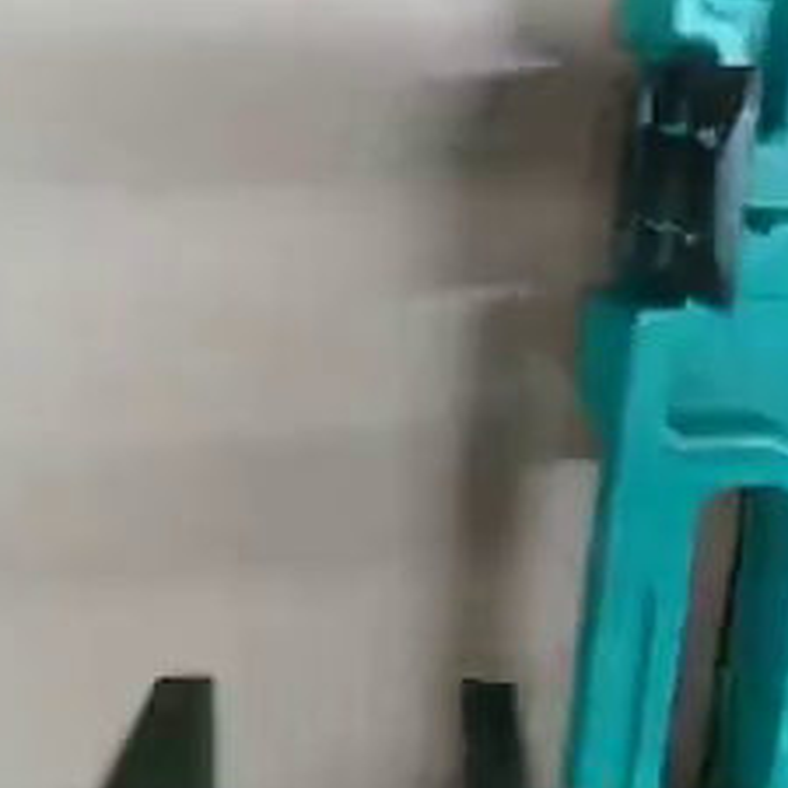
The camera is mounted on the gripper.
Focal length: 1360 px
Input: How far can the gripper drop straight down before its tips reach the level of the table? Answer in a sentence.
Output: The drop is 13.7 cm.
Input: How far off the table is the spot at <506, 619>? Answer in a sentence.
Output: Its height is 0.0 cm.
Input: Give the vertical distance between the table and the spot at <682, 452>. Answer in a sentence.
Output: It's 3.5 cm up.
